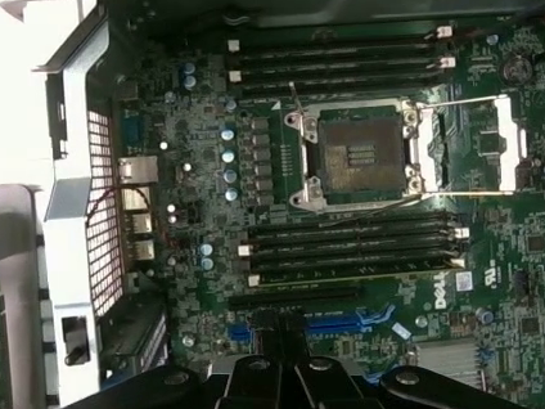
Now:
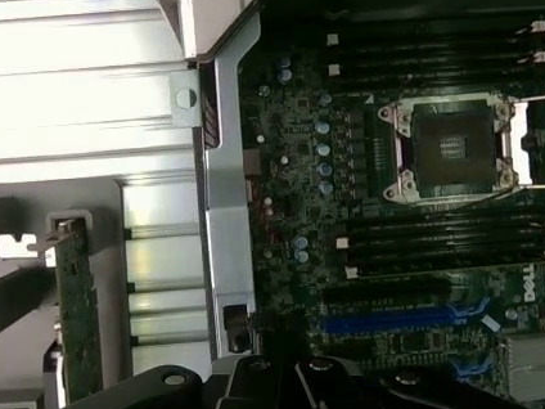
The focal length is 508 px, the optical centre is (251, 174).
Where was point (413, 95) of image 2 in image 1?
[319, 101]
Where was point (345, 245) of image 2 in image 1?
[246, 252]
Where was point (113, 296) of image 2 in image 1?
[24, 303]
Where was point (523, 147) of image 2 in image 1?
[430, 153]
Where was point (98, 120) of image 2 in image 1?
[9, 126]
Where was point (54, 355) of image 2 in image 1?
out of view
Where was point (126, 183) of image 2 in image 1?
[37, 189]
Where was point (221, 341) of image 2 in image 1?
[60, 353]
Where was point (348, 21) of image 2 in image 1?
[256, 26]
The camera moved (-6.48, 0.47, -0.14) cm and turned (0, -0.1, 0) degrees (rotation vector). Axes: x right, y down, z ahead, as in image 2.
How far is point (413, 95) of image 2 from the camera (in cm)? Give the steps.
Same point in image 1: (319, 101)
Lens distortion: small
With the camera's turn undone = (319, 101) rotated by (0, 0.1, 0) degrees = (320, 101)
Shift in x = 320 - 413 = -93 px
Pixels from centre = 320 - 251 = 69 px
Depth = (focal length * move right - pixels from centre * move ahead) / shift = (508 * (-6.48) - 69 * (-0.14)) / (-93) = (-3291.84 - (-9.66)) / (-93) = -3282.18 / (-93) = 35.3 cm
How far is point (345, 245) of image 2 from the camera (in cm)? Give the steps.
Same point in image 1: (246, 252)
Lens distortion: small
With the camera's turn undone = (246, 252) rotated by (0, 0.1, 0) degrees = (247, 252)
Shift in x = 247 - 345 = -98 px
Pixels from centre = 247 - 251 = -4 px
Depth = (focal length * move right - pixels from centre * move ahead) / shift = (508 * (-6.48) - (-4) * (-0.14)) / (-98) = (-3291.84 - 0.56) / (-98) = -3292.4 / (-98) = 33.6 cm
